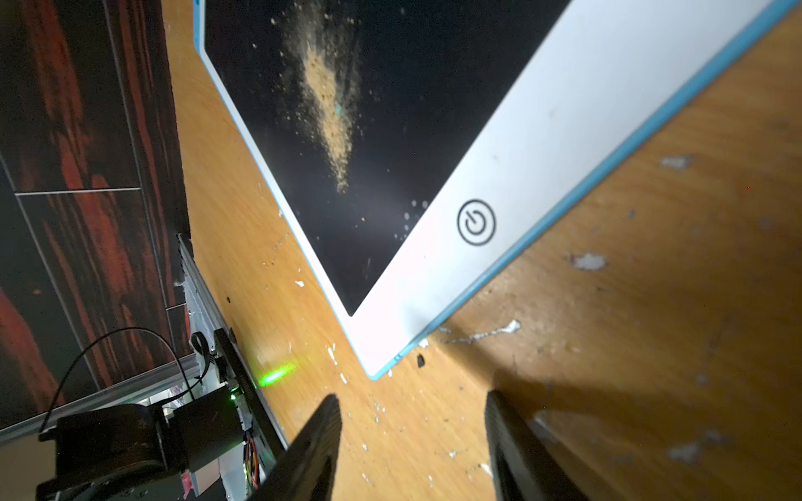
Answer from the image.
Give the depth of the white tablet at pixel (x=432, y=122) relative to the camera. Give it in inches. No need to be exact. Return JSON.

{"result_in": 4}

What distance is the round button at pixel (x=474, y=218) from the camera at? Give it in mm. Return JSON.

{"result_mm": 86}

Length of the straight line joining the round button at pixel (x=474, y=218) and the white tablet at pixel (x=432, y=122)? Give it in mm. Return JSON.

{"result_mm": 32}

